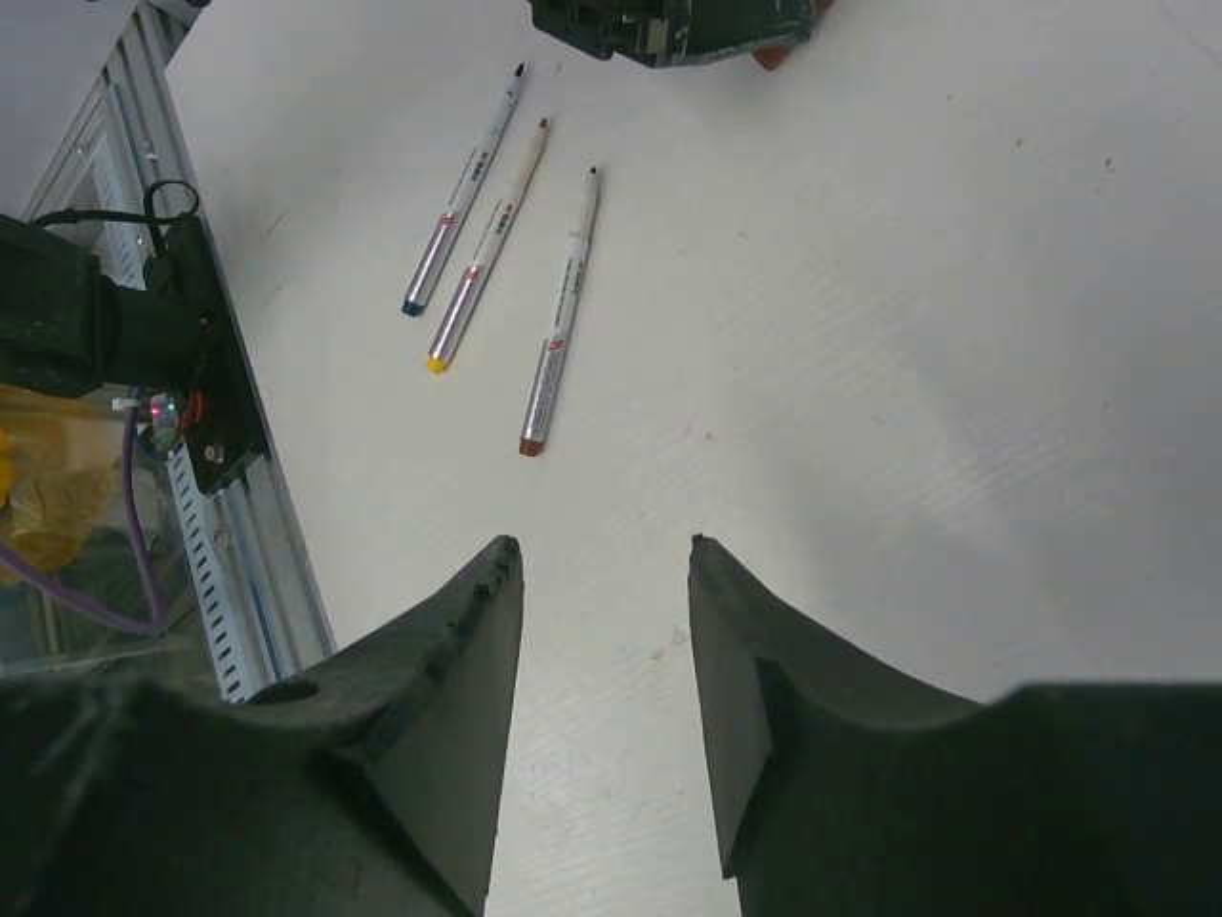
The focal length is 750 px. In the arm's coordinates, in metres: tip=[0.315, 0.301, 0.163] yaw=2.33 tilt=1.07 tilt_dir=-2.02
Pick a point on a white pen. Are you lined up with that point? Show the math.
White pen: pixel (451, 220)
Spot straight below the gripper: (823, 540)
Error right in the picture: about -0.182 m
Error up in the picture: about 0.156 m
Picture right, in the arm's axes = (cos(yaw), sin(yaw)) = (cos(2.33), sin(2.33)) = (-0.688, 0.725)
Picture up, in the arm's axes = (-sin(yaw), cos(yaw)) = (-0.725, -0.688)
Move = error right * picture right + error up * picture up = -0.182 * (-0.688, 0.725) + 0.156 * (-0.725, -0.688) = (0.012, -0.239) m
New position = tip + move = (0.315, 0.301) + (0.012, -0.239) = (0.327, 0.062) m
Distance to move = sqrt(0.012^2 + (-0.239)^2) = 0.239 m
Lined up (within 0.02 m)? 0.239 >= 0.02, so no
